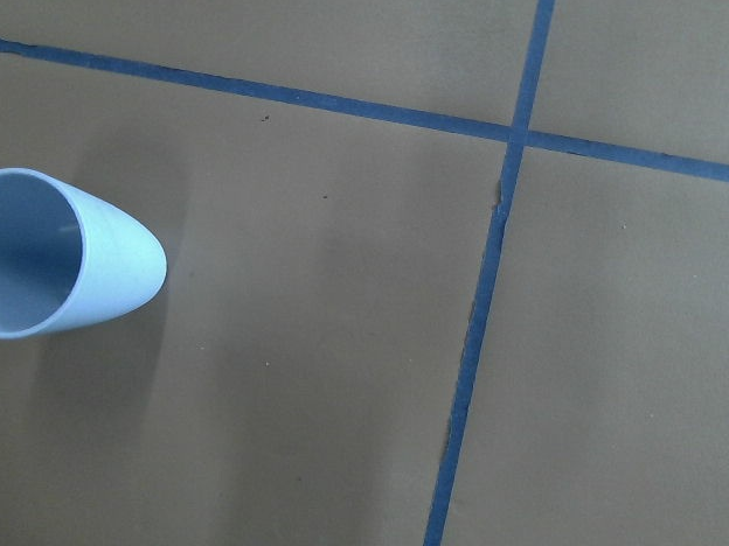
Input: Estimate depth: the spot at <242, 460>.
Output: Around 0.337 m.
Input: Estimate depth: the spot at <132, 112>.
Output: Around 0.356 m.
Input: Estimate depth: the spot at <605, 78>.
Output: Around 0.328 m.
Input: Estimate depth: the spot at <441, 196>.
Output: Around 0.334 m.
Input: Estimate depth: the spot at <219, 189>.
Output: Around 0.347 m.
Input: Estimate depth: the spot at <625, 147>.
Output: Around 0.324 m.
